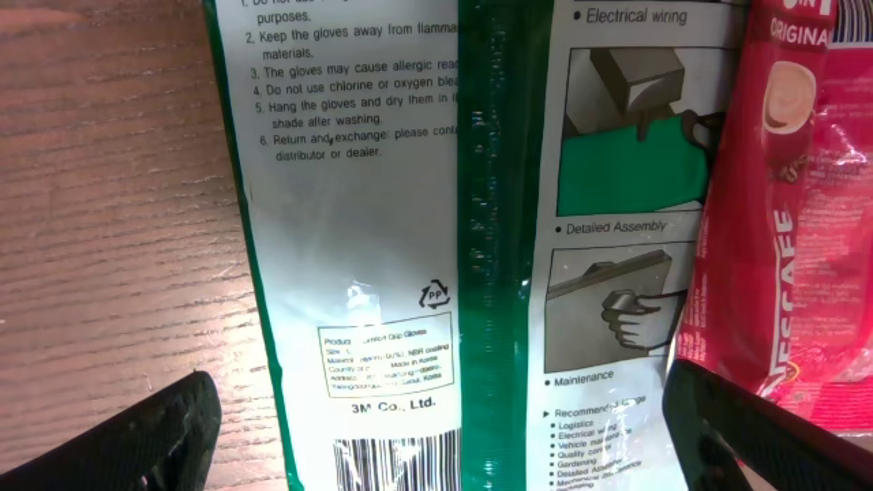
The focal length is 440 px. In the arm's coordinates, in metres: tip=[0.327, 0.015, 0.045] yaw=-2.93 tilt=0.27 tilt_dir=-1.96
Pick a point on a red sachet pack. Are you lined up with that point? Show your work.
Red sachet pack: at (778, 322)
Going straight down, the gripper lands at: (418, 357)
Offset right in the image ~ 0.084 m
Offset up in the image ~ 0.014 m
Image right, in the arm's axes = (cos(yaw), sin(yaw)) = (cos(-2.93), sin(-2.93)) = (-0.978, -0.210)
Image up, in the arm's axes = (-sin(yaw), cos(yaw)) = (0.210, -0.978)
Move = offset right * image right + offset up * image up = 0.084 * (-0.978, -0.210) + 0.014 * (0.210, -0.978) = (-0.079, -0.031) m
Target = tip + move = (0.327, 0.015) + (-0.079, -0.031) = (0.248, -0.016) m
Length of the move = sqrt((-0.079)**2 + (-0.031)**2) = 0.085 m
Lined up (within 0.02 m)? 0.085 >= 0.02, so no
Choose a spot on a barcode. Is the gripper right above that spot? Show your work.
Barcode: at (404, 464)
Going straight down, the gripper lands at: (418, 357)
Offset right in the image ~ -0.004 m
Offset up in the image ~ -0.036 m
Image right, in the arm's axes = (cos(yaw), sin(yaw)) = (cos(-2.93), sin(-2.93)) = (-0.978, -0.210)
Image up, in the arm's axes = (-sin(yaw), cos(yaw)) = (0.210, -0.978)
Move = offset right * image right + offset up * image up = -0.004 * (-0.978, -0.210) + (-0.036) * (0.210, -0.978) = (-0.004, 0.036) m
Target = tip + move = (0.327, 0.015) + (-0.004, 0.036) = (0.323, 0.051) m
Length of the move = sqrt((-0.004)**2 + 0.036**2) = 0.036 m
Lined up (within 0.02 m)? 0.036 >= 0.02, so no
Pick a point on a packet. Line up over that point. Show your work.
Packet: at (337, 68)
Going straight down, the gripper lands at: (418, 357)
Offset right in the image ~ -0.018 m
Offset up in the image ~ 0.070 m
Image right, in the arm's axes = (cos(yaw), sin(yaw)) = (cos(-2.93), sin(-2.93)) = (-0.978, -0.210)
Image up, in the arm's axes = (-sin(yaw), cos(yaw)) = (0.210, -0.978)
Move = offset right * image right + offset up * image up = -0.018 * (-0.978, -0.210) + 0.070 * (0.210, -0.978) = (0.032, -0.065) m
Target = tip + move = (0.327, 0.015) + (0.032, -0.065) = (0.359, -0.050) m
Length of the move = sqrt(0.032**2 + (-0.065)**2) = 0.072 m
Lined up to begin with (within 0.02 m)? 0.072 >= 0.02, so no
